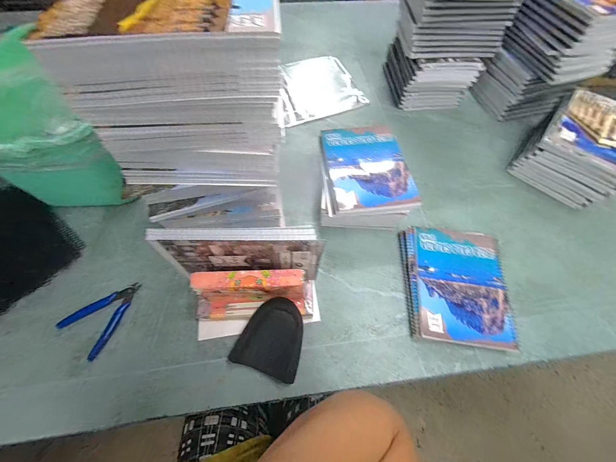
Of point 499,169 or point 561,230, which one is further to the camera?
point 499,169

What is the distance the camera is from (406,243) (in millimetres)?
505

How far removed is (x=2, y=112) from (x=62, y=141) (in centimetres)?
27.8

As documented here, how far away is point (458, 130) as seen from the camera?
70.7 cm

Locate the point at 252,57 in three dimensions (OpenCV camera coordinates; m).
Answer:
(-0.049, -0.152, 0.237)

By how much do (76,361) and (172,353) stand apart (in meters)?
0.149

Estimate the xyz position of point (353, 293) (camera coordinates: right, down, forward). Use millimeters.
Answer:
(79, 109, 475)

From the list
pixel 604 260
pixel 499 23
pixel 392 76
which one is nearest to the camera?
pixel 604 260

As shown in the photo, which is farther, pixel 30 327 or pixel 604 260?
pixel 604 260

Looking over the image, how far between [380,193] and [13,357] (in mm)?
667

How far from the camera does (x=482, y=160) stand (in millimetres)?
652

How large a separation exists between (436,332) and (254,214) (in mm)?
348

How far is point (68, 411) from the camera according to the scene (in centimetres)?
39.8

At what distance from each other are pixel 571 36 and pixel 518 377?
132.2 centimetres

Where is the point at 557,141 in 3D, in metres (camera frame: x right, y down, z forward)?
(0.465, -0.167, 0.505)

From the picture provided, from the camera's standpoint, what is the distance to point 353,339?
1.437 ft

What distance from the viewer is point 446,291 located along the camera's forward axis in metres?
0.452

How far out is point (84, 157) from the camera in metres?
0.465

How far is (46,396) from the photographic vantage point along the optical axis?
1.346 ft

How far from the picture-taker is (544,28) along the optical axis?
1.832 feet

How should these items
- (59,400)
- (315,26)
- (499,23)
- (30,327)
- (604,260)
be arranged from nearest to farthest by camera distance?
1. (59,400)
2. (30,327)
3. (604,260)
4. (499,23)
5. (315,26)

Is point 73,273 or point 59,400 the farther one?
point 73,273

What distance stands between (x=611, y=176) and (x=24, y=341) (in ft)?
3.476
